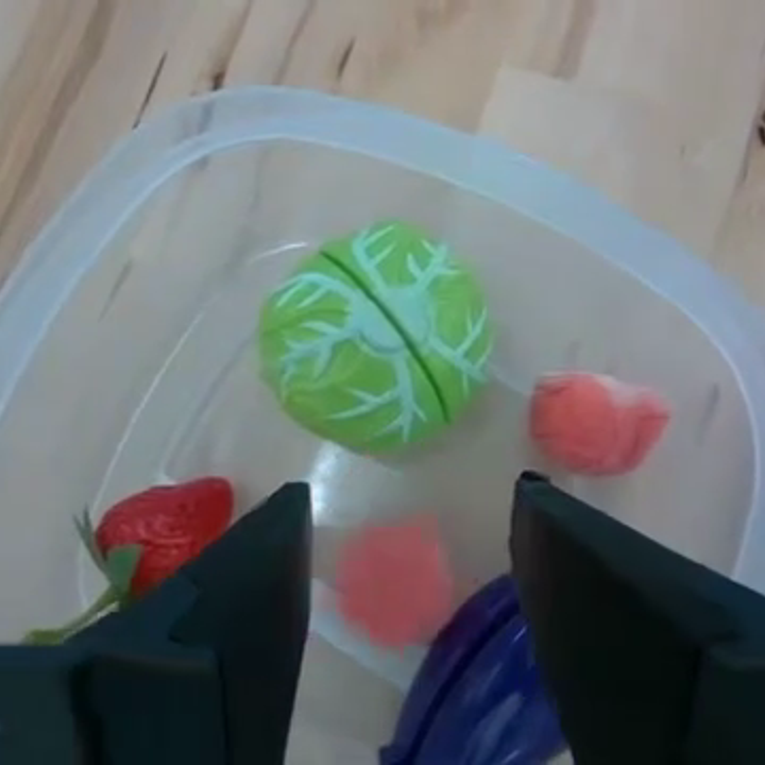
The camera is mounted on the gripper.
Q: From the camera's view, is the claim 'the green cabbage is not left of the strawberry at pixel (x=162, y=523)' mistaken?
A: No.
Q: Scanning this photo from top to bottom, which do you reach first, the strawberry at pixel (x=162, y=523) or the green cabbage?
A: The green cabbage.
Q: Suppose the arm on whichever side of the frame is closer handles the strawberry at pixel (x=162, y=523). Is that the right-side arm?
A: No.
